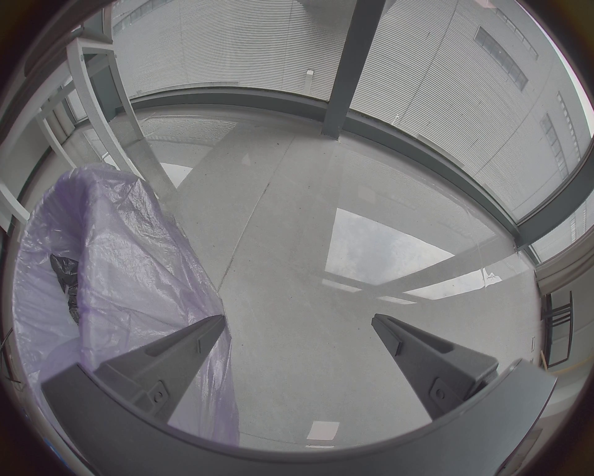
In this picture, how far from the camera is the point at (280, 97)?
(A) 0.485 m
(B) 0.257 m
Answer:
(A) 0.485 m
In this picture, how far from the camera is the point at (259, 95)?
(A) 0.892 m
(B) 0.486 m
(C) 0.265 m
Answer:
(B) 0.486 m
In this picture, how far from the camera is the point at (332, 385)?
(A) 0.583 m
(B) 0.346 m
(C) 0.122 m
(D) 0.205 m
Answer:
(D) 0.205 m
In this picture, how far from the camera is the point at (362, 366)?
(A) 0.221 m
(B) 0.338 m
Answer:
(A) 0.221 m
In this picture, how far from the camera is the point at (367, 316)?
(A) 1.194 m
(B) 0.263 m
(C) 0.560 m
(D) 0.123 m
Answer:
(B) 0.263 m
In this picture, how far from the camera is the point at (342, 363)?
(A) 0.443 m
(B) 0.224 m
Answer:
(B) 0.224 m
